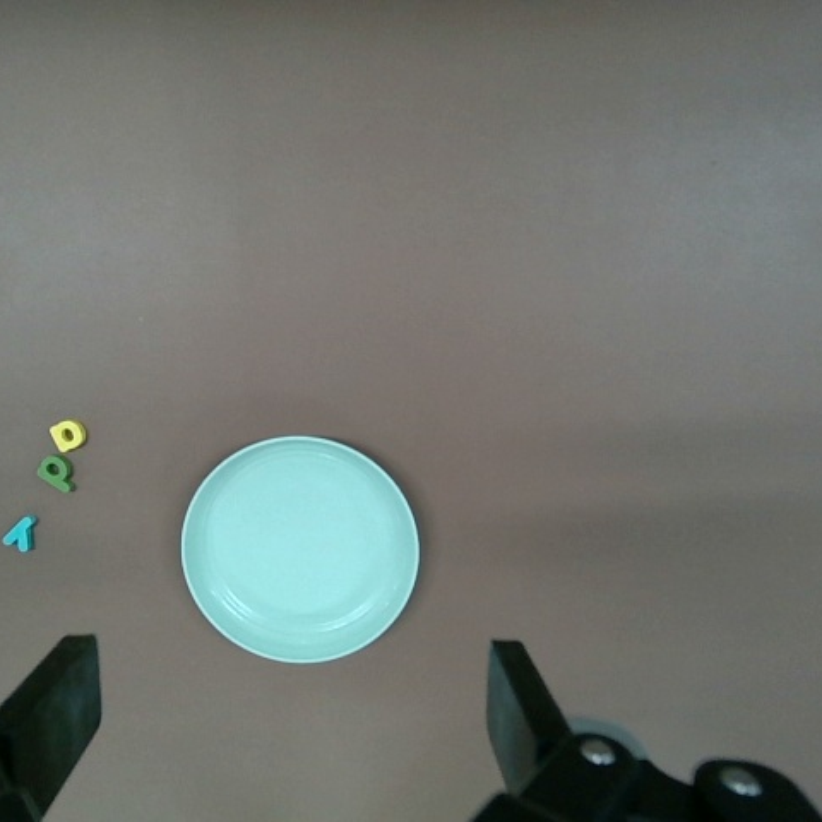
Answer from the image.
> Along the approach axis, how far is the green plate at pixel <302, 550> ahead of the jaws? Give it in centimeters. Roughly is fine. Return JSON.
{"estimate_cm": 40}
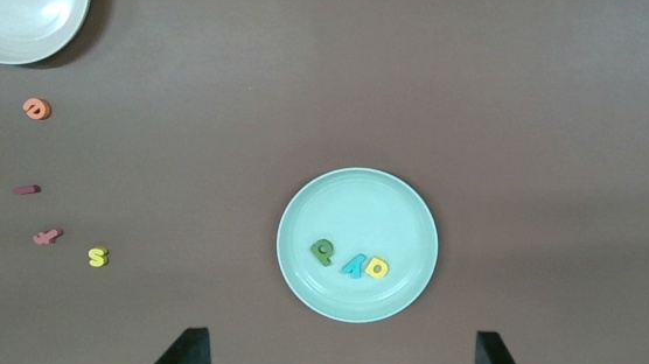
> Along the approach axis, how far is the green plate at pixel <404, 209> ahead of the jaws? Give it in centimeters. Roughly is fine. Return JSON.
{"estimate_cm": 40}
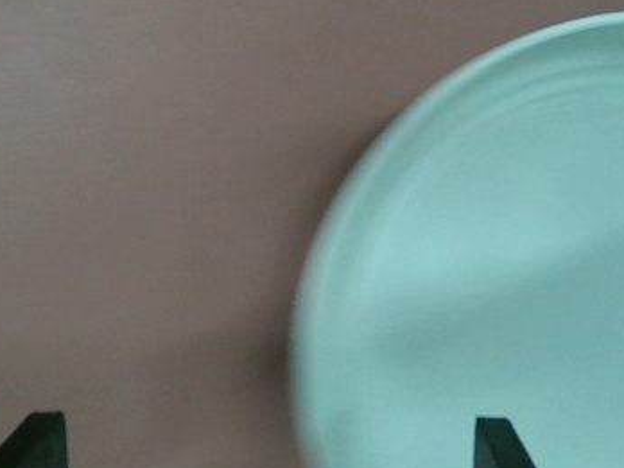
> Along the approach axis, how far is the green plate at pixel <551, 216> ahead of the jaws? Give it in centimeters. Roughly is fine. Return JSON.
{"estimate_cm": 6}
